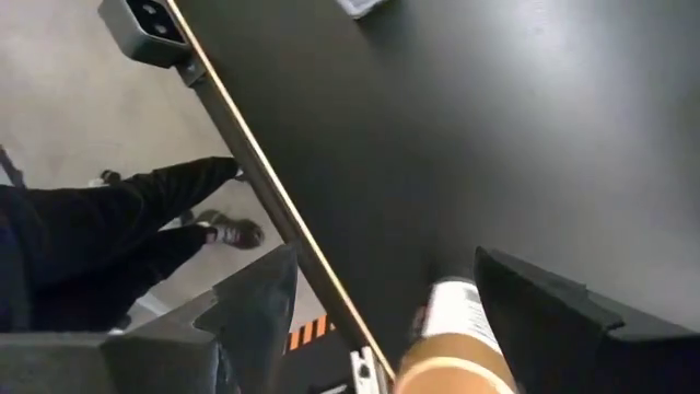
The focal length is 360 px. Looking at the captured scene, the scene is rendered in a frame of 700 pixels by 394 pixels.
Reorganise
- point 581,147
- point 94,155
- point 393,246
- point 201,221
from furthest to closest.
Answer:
point 94,155 → point 201,221 → point 393,246 → point 581,147

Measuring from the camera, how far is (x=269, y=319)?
0.269 ft

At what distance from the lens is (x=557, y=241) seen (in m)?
0.240

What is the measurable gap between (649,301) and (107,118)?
70.31 inches

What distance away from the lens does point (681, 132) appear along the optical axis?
0.211 m

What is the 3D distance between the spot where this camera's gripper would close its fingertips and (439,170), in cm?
16.1

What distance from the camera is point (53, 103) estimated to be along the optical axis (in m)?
1.537

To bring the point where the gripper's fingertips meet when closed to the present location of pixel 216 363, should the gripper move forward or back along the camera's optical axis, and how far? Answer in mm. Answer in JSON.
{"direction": "back", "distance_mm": 52}

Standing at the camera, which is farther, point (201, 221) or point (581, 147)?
point (201, 221)

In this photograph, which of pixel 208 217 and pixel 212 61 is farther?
pixel 208 217

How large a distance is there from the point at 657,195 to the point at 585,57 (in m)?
0.097

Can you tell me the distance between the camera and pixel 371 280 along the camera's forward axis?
28.7 cm

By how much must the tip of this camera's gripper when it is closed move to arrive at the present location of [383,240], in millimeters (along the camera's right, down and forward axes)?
(11, 14, 169)

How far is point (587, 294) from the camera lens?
72 millimetres

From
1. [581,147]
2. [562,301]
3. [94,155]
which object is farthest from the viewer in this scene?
[94,155]

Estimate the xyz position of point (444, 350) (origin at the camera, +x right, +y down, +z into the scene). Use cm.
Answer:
(4.2, 7.2, 16.7)

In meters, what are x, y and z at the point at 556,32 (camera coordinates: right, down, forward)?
(0.127, -0.106, 0.222)

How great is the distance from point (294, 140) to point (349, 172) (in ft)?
0.173

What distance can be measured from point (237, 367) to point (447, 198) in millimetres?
215

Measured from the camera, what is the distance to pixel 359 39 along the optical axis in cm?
25.9

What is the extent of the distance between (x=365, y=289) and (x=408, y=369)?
121 millimetres

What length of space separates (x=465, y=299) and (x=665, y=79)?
0.178 meters

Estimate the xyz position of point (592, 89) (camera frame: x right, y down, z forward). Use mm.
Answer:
(149, -69, 221)

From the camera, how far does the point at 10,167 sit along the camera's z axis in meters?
1.678

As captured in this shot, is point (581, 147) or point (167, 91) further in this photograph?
point (167, 91)

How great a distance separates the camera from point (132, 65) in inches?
54.35

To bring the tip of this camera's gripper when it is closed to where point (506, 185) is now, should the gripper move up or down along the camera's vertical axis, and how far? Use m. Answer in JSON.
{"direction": "up", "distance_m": 0.028}
